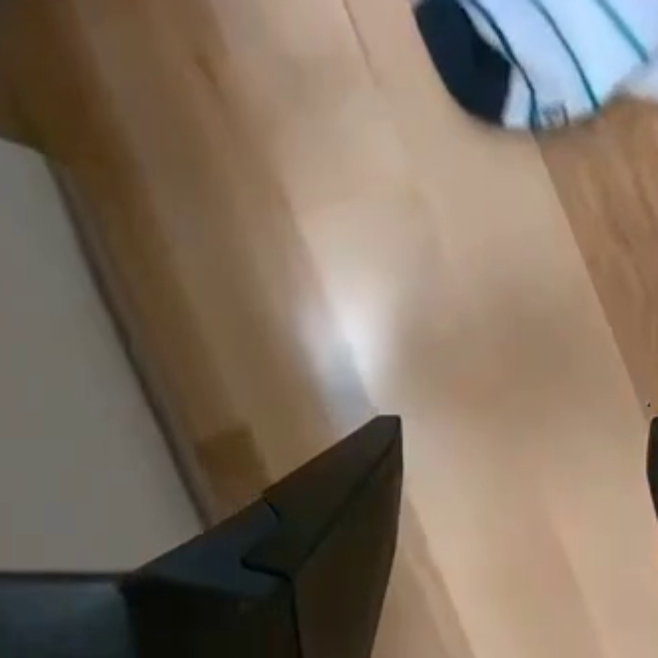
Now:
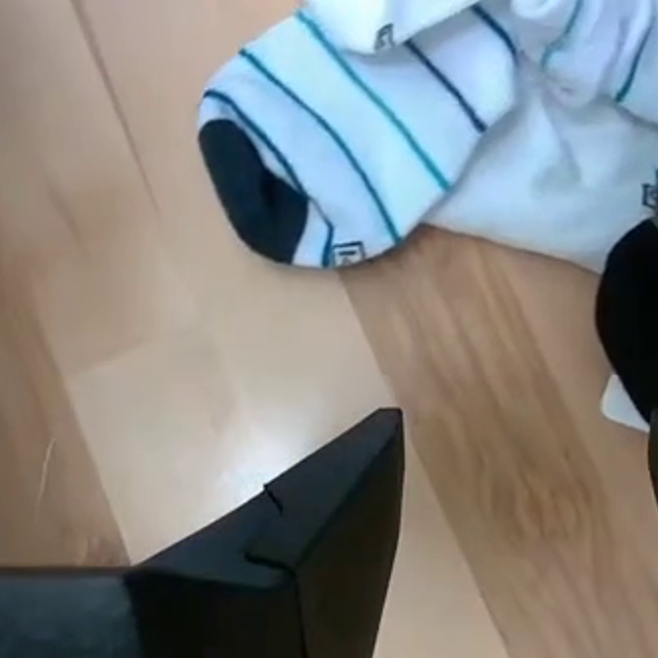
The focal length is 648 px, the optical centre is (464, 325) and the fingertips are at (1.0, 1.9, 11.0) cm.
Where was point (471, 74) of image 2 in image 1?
out of view
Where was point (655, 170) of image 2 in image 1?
out of view
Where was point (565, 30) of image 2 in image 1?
out of view
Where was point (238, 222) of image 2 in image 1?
[450, 83]
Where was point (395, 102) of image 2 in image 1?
out of view
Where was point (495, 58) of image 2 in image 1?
out of view
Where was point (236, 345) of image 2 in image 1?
[442, 194]
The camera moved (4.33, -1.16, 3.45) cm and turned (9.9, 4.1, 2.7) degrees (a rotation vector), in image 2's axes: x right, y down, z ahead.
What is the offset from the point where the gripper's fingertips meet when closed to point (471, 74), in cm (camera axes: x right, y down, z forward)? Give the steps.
Same point in image 1: out of view, so can't triangulate
Estimated depth ≈ 18.0 cm
Right of the camera = (x - centre x) × depth / focal length = (471 - 464) × 18.0 / 648 = 0.2 cm
Down from the camera = (y - centre y) × depth / focal length = (74 - 325) × 18.0 / 648 = -7.0 cm
From the fingertips = (right, down, depth) - fingertips = (0.2, -7.0, 18.0) - (1.0, 1.9, 11.0) = (-0.8, -8.9, 7.0) cm
Would the fingertips close on that exact spot? no
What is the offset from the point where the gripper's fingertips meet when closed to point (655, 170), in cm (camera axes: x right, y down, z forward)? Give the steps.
Same point in image 1: out of view, so can't triangulate
Estimated depth ≈ 18.5 cm
Right of the camera = (x - centre x) × depth / focal length = (655 - 464) × 18.5 / 648 = 5.5 cm
Down from the camera = (y - centre y) × depth / focal length = (170 - 325) × 18.5 / 648 = -4.4 cm
From the fingertips = (right, down, depth) - fingertips = (5.5, -4.4, 18.5) - (1.0, 1.9, 11.0) = (4.5, -6.3, 7.5) cm
Would the fingertips close on that exact spot? no
